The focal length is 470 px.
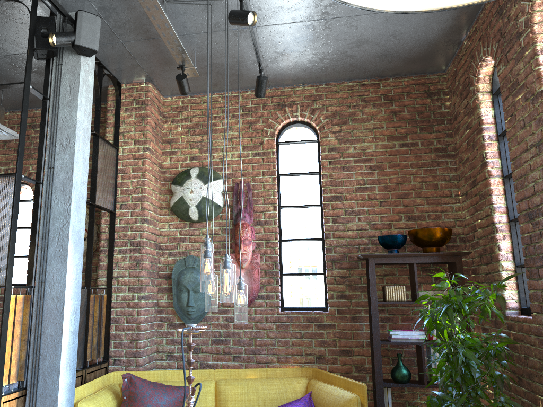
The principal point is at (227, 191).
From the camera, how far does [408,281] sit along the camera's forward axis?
3.92 m

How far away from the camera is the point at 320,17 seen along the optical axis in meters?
3.38

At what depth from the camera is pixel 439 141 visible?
13.5 ft

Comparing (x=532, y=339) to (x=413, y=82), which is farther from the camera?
(x=413, y=82)

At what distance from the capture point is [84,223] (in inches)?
124

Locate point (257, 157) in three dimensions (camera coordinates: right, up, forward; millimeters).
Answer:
(290, 319, 4409)

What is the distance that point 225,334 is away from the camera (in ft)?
13.5

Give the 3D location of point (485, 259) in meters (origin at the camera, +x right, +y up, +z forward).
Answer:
(1.90, -0.50, 3.44)

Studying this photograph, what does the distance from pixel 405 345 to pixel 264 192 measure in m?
1.75

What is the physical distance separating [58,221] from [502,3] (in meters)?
3.14

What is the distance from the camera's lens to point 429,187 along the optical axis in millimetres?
4044

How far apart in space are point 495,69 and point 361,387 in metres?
2.44

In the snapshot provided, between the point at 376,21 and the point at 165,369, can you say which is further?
the point at 165,369

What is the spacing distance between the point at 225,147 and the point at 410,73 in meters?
1.82

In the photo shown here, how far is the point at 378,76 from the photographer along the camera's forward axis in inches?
170

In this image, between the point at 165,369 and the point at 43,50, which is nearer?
the point at 43,50

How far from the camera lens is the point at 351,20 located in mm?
3423

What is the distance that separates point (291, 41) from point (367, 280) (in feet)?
6.71

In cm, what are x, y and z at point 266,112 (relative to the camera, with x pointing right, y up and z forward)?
(38, 76, 447)

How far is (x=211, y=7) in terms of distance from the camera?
321 centimetres

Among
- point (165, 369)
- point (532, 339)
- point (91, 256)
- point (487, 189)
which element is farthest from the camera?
point (165, 369)

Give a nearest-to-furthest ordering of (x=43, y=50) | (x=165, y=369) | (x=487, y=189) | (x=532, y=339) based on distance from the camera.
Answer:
(x=532, y=339), (x=43, y=50), (x=487, y=189), (x=165, y=369)

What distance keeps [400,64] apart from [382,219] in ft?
4.49
